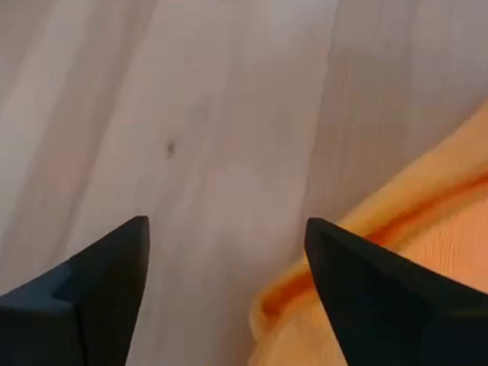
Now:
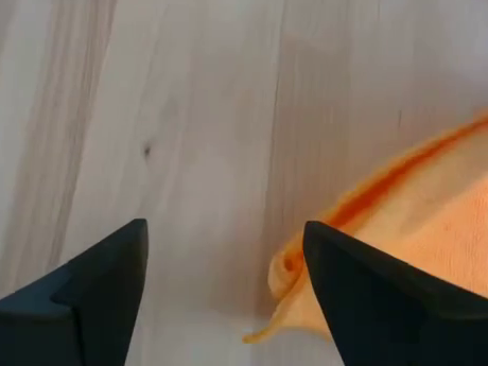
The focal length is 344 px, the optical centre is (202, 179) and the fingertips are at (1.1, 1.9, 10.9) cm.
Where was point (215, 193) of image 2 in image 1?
[242, 200]
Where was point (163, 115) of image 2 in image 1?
[191, 113]
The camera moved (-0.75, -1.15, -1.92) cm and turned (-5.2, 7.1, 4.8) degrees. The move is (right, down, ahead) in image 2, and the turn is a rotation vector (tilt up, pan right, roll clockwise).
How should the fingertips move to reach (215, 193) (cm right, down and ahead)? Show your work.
Match in image 1: (242, 200)
Lens distortion: small
With the camera's turn undone = (242, 200) rotated by (5.2, -7.1, -4.8) degrees = (199, 167)
Parallax in y = 167 - 193 = -26 px
Pixels from centre = 167 - 179 = -12 px
Depth = (focal length * move down - pixels from centre * move ahead) / parallax = (344 * (-1.15) - (-12) * (-1.92)) / (-26) = (-395.6 - 23.04) / (-26) = -418.64 / (-26) = 16.1 cm
Right of the camera = (x - centre x) * depth / focal length = (215 - 202) * 16.1 / 344 = 0.6 cm
Down from the camera = (y - centre y) * depth / focal length = (193 - 179) * 16.1 / 344 = 0.7 cm
Offset = (right, down, depth) - fingertips = (0.6, 0.7, 16.1) - (1.1, 1.9, 10.9) = (-0.5, -1.2, 5.2) cm
Between the fingers? no
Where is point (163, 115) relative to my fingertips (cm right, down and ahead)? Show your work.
Match in image 1: (191, 113)
Lens distortion: small
With the camera's turn undone = (191, 113) rotated by (5.2, -7.1, -4.8) degrees = (140, 82)
Parallax in y = 82 - 115 = -33 px
Pixels from centre = 82 - 179 = -97 px
Depth = (focal length * move down - pixels from centre * move ahead) / parallax = (344 * (-1.15) - (-97) * (-1.92)) / (-33) = (-395.6 - 186.24) / (-33) = -581.84 / (-33) = 17.6 cm
Right of the camera = (x - centre x) * depth / focal length = (163 - 202) * 17.6 / 344 = -2.0 cm
Down from the camera = (y - centre y) * depth / focal length = (115 - 179) * 17.6 / 344 = -3.3 cm
Offset = (right, down, depth) - fingertips = (-2.0, -3.3, 17.6) - (1.1, 1.9, 10.9) = (-3.1, -5.2, 6.7) cm
Between the fingers? no
